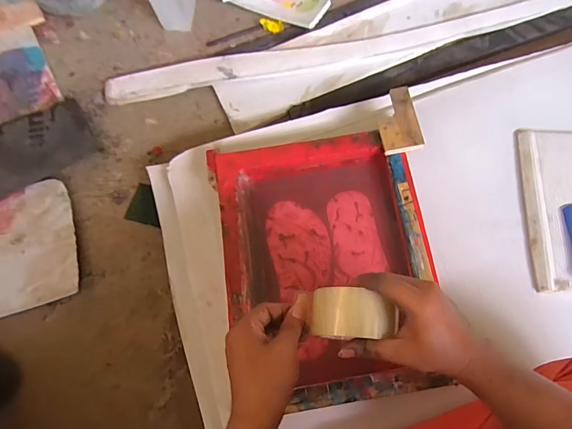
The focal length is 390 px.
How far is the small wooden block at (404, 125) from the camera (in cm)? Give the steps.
Opposite edges: (390, 89), (407, 152)
Actual size: about 10.8 cm
Apparent size = sqrt((407 - 390)^2 + (152 - 89)^2) = 65 px
Distance = focal length * actual size / apparent size = 390 * 10.8 / 65 = 64.8 cm
